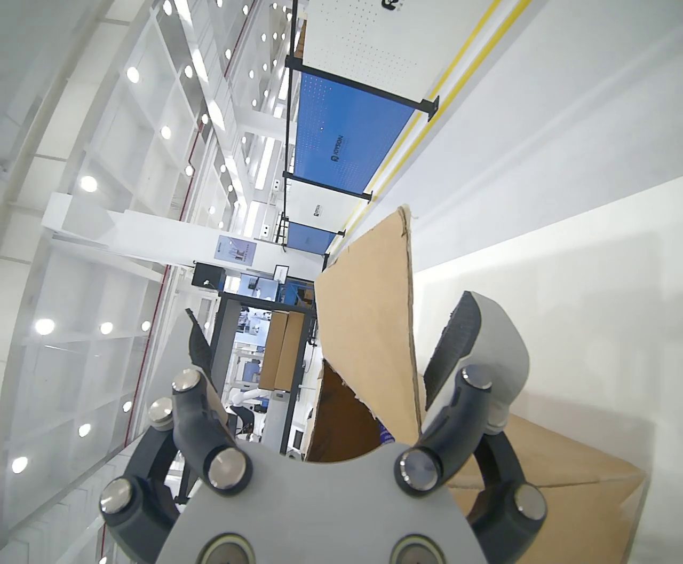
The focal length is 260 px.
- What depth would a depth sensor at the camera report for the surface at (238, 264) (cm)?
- 397cm
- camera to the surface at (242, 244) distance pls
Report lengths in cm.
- 400cm
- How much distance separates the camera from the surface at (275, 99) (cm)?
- 583cm
